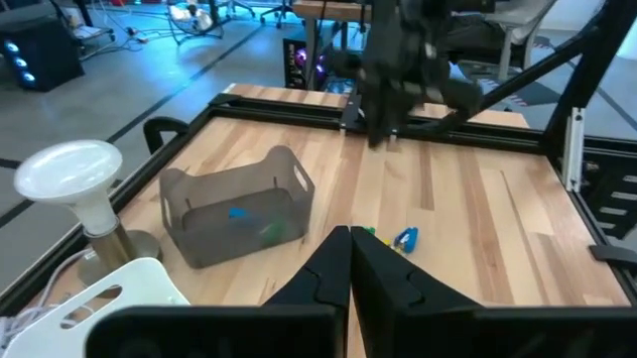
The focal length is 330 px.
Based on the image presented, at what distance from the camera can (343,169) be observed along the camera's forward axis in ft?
2.013

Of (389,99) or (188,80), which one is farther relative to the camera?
(188,80)

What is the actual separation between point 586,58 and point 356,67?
0.442m

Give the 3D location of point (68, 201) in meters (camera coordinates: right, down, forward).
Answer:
(-0.240, 0.021, 0.311)

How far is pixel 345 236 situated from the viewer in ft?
0.313

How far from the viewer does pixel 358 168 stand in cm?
61.7

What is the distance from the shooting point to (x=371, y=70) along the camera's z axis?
350 millimetres

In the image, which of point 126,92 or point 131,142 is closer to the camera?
point 131,142

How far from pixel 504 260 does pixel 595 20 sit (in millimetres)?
417

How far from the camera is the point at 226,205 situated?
53.0 centimetres

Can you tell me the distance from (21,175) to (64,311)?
0.449 ft

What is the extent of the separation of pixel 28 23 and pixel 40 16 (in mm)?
198

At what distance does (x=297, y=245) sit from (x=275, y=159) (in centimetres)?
14.6

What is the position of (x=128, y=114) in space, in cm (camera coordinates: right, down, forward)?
(-150.9, -51.3, 259.2)

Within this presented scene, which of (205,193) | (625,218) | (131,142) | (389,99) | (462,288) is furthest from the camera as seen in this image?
(131,142)

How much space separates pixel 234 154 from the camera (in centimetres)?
64.8

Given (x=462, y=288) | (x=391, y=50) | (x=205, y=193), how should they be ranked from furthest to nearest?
(x=205, y=193), (x=462, y=288), (x=391, y=50)

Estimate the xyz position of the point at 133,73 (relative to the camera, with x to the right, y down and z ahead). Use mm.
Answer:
(-1841, -1054, 3250)

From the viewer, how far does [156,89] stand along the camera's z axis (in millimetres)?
2965

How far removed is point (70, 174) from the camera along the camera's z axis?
31.9cm

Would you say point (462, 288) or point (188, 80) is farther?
point (188, 80)

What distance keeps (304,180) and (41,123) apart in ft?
9.637

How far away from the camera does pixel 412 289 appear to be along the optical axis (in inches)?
2.51
